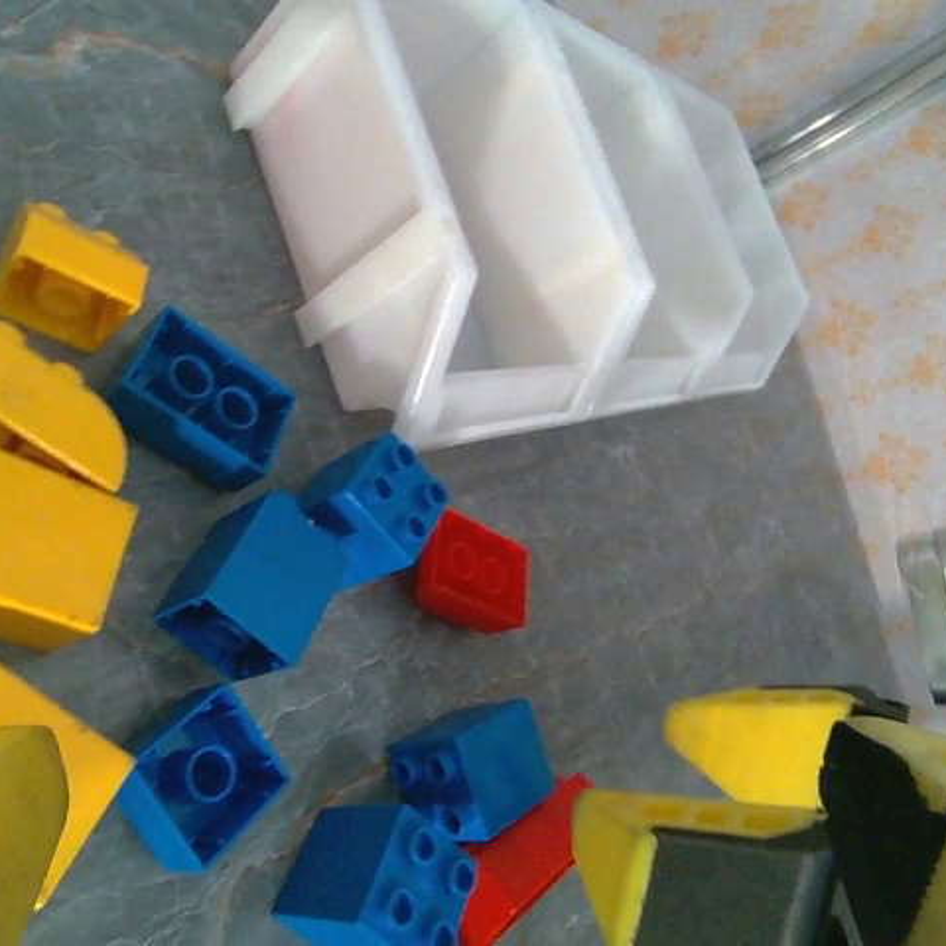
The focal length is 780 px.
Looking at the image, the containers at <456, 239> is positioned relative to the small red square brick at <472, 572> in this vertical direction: up.
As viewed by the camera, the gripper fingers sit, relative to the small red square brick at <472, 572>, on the left.
